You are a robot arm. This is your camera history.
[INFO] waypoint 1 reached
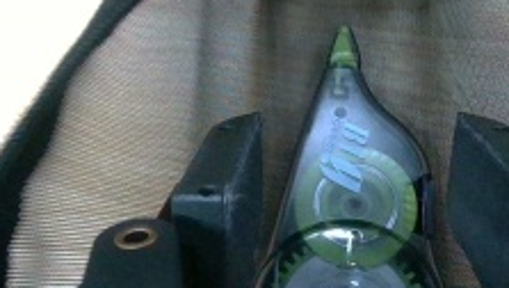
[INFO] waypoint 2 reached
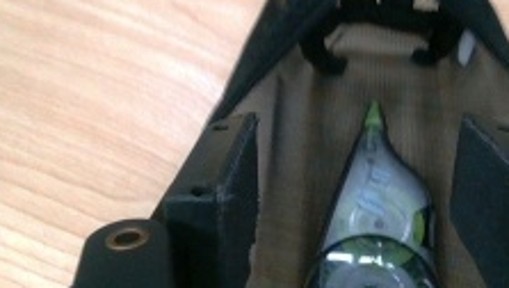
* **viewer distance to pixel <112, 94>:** 23.6 centimeters.
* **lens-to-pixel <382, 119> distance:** 19.4 centimeters.
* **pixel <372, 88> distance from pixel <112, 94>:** 11.9 centimeters.
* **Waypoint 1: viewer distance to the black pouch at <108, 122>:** 15.8 centimeters.
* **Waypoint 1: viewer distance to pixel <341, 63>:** 13.2 centimeters.
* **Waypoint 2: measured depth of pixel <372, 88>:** 21.1 centimeters.
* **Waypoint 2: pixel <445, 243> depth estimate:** 18.0 centimeters.
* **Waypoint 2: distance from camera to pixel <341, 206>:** 17.9 centimeters.
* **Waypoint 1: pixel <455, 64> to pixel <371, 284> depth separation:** 4.4 centimeters.
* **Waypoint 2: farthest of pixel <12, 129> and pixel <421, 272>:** Pixel <12, 129>.
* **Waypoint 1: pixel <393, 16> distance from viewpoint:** 15.1 centimeters.
